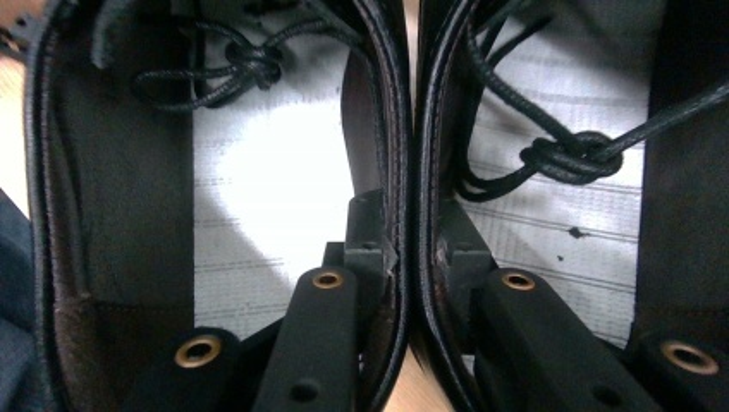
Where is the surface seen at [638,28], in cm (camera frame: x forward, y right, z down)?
(15.3, 11.3, -7.3)

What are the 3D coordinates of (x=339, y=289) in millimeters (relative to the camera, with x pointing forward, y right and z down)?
(70, -5, 16)

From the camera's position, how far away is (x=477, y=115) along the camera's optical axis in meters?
0.156

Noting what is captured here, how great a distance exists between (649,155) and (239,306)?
0.181 m

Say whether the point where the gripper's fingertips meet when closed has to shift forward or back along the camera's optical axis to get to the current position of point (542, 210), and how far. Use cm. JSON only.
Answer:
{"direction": "forward", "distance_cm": 4.0}

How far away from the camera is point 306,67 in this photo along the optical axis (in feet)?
0.554

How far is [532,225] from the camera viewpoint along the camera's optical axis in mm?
152

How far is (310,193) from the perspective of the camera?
0.167 metres

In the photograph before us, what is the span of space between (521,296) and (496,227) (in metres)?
0.090

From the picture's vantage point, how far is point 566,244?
15.0 centimetres

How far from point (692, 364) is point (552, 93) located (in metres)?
0.130

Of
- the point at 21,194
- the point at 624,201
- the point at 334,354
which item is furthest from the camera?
the point at 21,194

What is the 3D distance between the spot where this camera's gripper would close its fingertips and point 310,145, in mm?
74

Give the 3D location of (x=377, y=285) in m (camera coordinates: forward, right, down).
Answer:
(0.079, 0.003, 0.017)

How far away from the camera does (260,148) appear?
17.1 centimetres

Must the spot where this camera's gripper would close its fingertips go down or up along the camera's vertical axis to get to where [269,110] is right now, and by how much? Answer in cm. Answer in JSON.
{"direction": "up", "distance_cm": 5.0}

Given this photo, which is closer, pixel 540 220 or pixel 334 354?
pixel 334 354

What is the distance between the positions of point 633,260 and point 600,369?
0.123 metres

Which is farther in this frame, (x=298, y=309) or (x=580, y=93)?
(x=580, y=93)

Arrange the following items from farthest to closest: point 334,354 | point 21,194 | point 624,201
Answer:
1. point 21,194
2. point 624,201
3. point 334,354

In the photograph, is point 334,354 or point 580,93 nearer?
point 334,354

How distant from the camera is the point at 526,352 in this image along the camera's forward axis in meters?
0.057

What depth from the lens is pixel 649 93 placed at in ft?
0.500

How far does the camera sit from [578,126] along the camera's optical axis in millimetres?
153

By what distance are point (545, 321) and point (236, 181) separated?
14.3cm

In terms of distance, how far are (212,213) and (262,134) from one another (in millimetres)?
42

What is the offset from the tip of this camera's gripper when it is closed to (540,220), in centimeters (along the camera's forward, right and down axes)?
(4.0, 6.3, 0.0)
